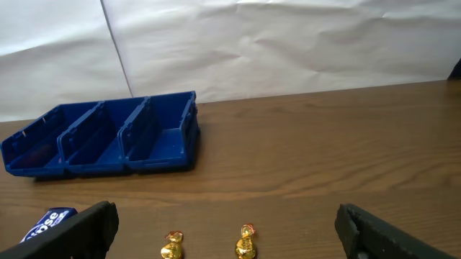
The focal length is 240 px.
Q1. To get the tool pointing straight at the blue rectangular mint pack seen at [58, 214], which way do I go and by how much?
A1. 22.5 cm to the left and 16.6 cm down.

